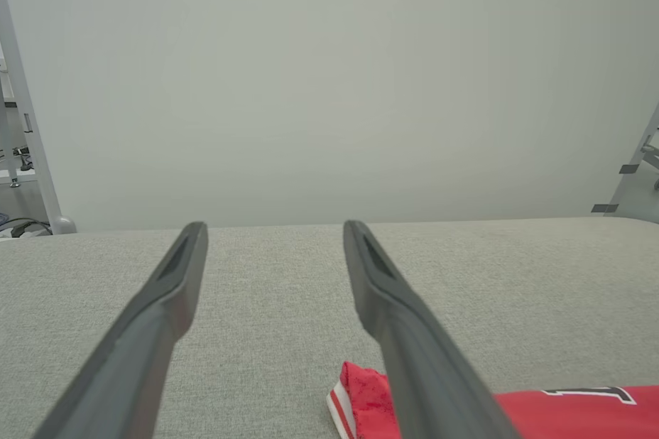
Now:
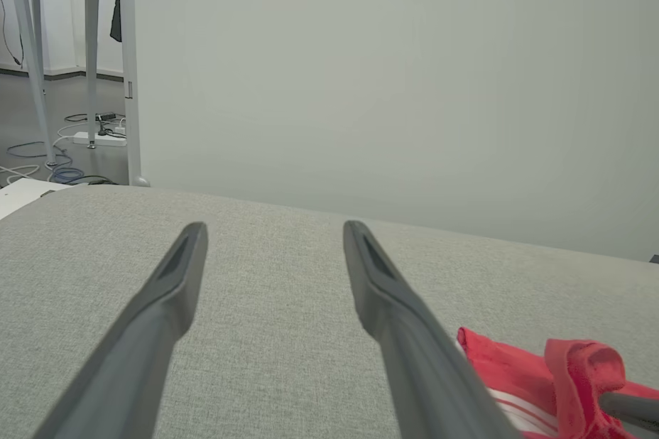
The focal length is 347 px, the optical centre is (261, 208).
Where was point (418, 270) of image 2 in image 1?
hidden
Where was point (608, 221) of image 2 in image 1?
[545, 181]
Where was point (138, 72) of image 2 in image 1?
[31, 99]
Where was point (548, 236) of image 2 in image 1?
[492, 205]
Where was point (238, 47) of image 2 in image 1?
[140, 59]
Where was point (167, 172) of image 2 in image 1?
[90, 206]
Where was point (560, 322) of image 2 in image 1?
[523, 312]
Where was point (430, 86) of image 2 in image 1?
[352, 73]
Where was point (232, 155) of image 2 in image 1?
[159, 177]
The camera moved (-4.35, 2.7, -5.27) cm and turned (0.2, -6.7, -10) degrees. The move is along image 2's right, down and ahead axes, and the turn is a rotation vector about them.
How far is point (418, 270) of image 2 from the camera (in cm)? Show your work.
Match in image 1: hidden, so can't triangulate
Estimated depth ~ 39.0 cm
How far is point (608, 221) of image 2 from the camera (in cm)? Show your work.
Match in image 1: (545, 181)
Lens distortion: too large to triangulate
Estimated depth ~ 67.8 cm
